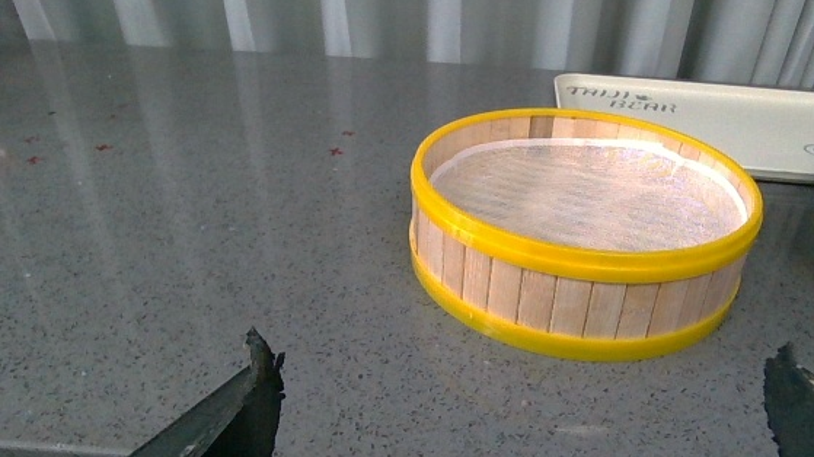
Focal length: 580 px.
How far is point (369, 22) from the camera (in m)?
0.796
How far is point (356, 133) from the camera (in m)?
0.578
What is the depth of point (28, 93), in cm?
63.8
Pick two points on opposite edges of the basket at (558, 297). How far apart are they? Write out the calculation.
Real size ≈ 18.8 cm
Edge pixels: (412, 220), (747, 250)
Apparent size = √((747 − 412)² + (250 − 220)²) = 336 px
